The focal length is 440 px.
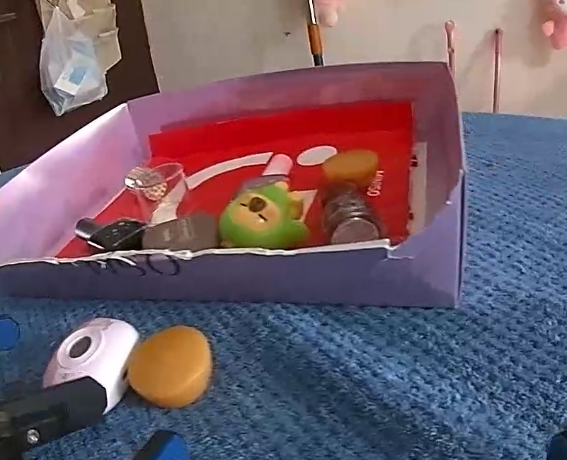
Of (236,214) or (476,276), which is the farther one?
(236,214)

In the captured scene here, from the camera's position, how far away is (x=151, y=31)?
149.2cm

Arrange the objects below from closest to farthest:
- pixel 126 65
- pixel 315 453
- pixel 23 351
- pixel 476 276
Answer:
pixel 315 453 < pixel 476 276 < pixel 23 351 < pixel 126 65

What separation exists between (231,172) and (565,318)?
279 millimetres

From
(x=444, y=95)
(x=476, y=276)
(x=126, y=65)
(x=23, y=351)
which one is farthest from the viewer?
(x=126, y=65)

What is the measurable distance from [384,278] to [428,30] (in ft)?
4.29

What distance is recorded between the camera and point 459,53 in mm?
1235

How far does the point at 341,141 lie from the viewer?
0.36 meters

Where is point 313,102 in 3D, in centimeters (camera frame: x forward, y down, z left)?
(37.3, -11.3, -2.3)

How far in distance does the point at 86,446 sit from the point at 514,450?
17.3 cm

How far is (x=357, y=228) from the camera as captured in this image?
21.4cm

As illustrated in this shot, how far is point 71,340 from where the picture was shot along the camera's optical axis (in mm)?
185

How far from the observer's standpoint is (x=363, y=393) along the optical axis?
6.05 inches

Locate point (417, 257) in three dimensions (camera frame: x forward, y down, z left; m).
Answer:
(0.168, 0.011, -0.053)

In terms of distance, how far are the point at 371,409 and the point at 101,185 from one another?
34.2 cm

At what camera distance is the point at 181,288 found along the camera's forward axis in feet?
0.71

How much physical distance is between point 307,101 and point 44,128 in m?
1.01

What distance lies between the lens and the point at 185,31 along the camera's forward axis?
1465 millimetres

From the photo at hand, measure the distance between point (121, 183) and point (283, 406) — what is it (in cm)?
32.1

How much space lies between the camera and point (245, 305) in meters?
0.21

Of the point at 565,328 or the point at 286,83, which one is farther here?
the point at 286,83

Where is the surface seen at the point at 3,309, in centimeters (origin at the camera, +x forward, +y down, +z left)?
(27.3, 4.6, 21.3)

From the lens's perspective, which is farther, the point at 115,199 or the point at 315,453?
the point at 115,199
